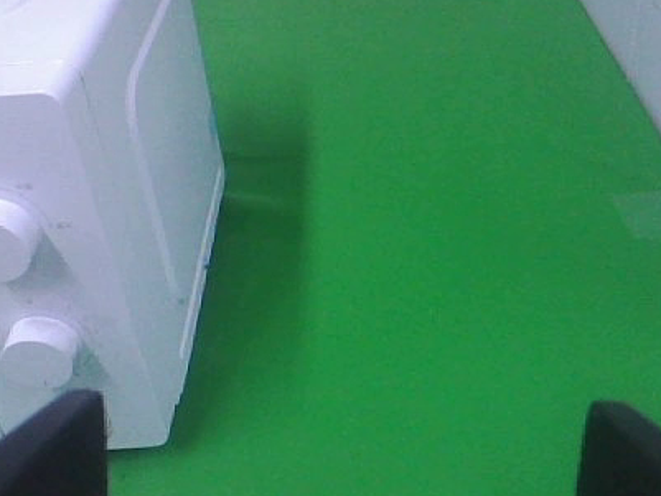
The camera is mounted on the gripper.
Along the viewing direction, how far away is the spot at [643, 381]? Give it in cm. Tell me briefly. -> About 51.2 cm.
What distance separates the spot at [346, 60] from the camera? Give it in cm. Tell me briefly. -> Roughly 86.6 cm from the viewpoint.
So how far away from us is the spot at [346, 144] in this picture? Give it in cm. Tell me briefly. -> Estimated at 74.6 cm.
